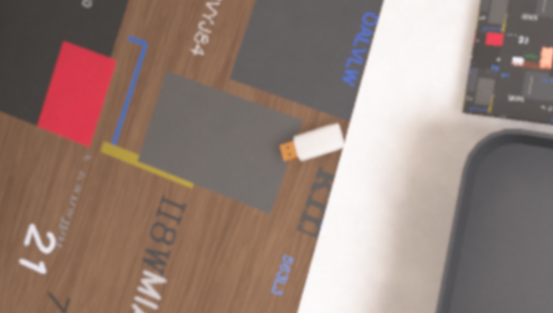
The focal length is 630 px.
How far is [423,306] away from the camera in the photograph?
419mm

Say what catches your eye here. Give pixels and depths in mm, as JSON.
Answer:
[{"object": "USB stick", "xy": [313, 143], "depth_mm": 452}]

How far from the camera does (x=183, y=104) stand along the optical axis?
50.7 centimetres

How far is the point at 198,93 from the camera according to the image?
0.503 metres

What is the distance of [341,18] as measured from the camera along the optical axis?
463mm

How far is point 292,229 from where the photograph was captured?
46.4cm

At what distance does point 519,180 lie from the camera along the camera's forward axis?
399 millimetres
